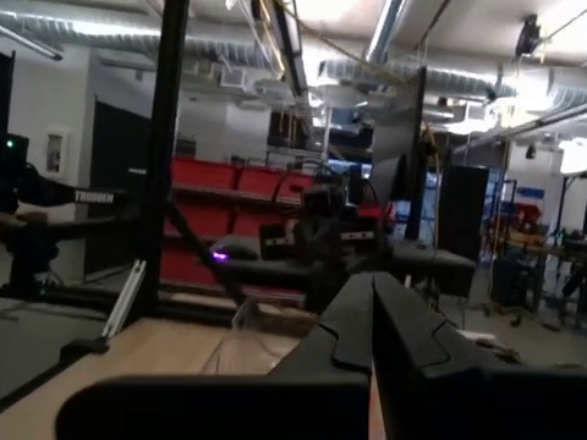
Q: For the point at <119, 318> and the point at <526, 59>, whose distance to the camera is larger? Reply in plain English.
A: My answer is the point at <526, 59>.
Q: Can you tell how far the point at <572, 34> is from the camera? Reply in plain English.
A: Looks like 3.94 metres.
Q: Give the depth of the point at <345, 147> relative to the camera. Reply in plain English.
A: About 5.60 metres from the camera.
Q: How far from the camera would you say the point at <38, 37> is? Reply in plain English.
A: The depth is 4.56 metres.
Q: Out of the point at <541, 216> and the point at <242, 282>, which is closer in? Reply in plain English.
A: Closer: the point at <242, 282>
